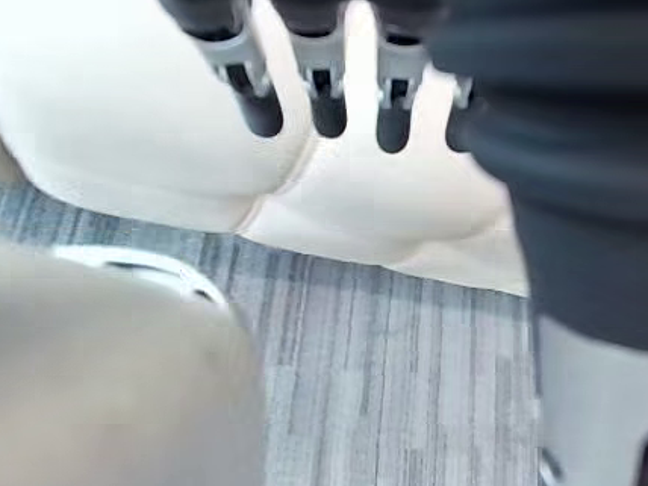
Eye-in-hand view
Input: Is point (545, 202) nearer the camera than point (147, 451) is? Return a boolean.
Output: True
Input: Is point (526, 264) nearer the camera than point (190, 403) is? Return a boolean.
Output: True
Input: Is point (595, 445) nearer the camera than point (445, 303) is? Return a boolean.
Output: True
